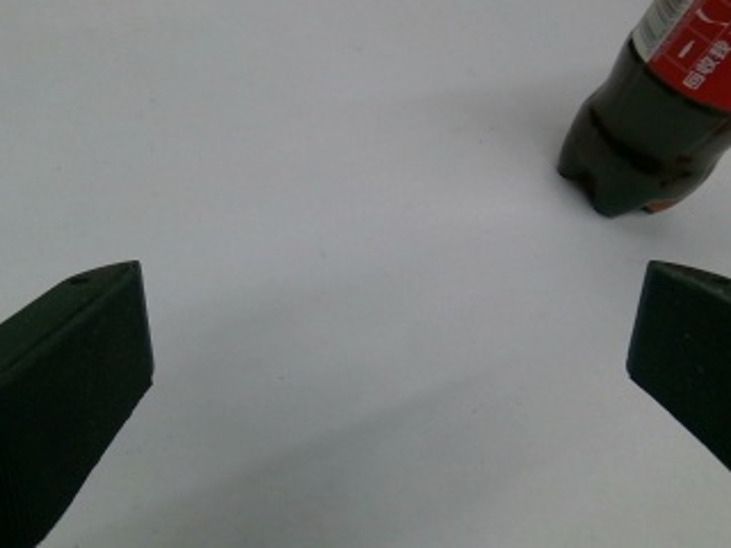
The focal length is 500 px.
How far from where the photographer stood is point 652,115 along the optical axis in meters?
0.19

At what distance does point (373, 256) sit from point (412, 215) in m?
0.03

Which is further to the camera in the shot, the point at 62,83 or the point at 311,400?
the point at 62,83

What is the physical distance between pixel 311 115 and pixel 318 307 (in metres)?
0.10

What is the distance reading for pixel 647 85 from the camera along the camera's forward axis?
18.9cm

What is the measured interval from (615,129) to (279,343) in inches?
6.40

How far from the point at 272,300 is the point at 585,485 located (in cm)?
12.2

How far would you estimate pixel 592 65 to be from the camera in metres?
0.30

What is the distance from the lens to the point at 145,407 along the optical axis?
0.483 ft

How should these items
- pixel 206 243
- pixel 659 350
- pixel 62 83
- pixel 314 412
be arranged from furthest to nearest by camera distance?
pixel 62 83
pixel 206 243
pixel 314 412
pixel 659 350

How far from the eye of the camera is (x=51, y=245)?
0.556 feet

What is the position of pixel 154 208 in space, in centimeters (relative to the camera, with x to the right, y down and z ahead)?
(-8.0, -2.5, 18.6)

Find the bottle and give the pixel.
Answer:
(672, 126)

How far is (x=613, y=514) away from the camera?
15.9 cm

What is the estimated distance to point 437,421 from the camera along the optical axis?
0.16 metres

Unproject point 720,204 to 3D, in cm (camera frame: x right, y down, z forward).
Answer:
(18.3, -3.6, 25.6)

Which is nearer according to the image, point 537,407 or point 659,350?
point 659,350

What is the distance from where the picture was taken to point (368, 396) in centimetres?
16.4
